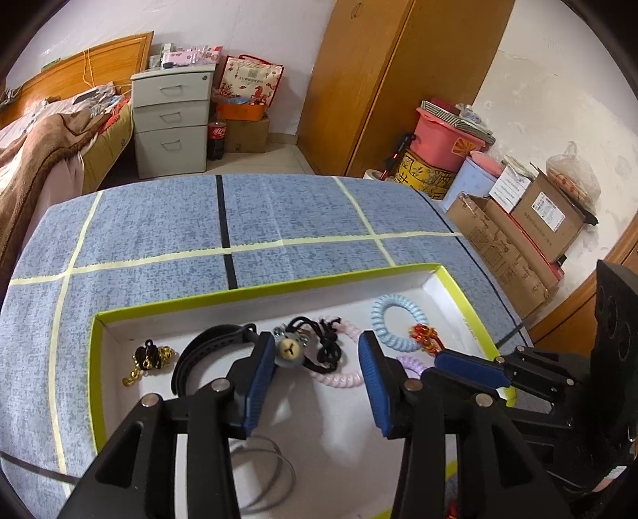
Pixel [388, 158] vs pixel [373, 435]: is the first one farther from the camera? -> yes
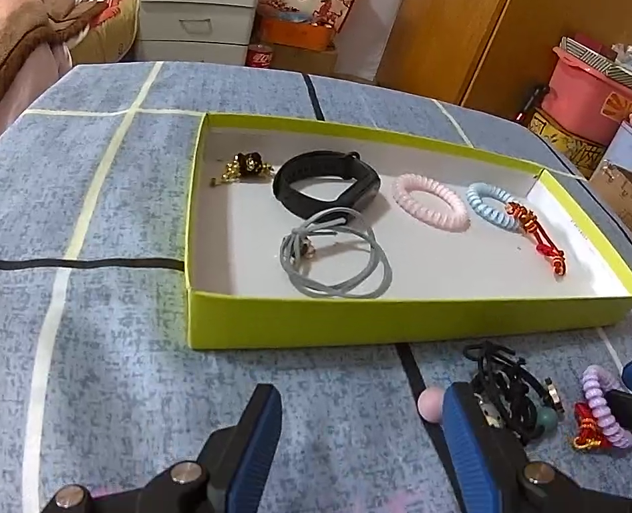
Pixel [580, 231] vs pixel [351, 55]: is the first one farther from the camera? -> no
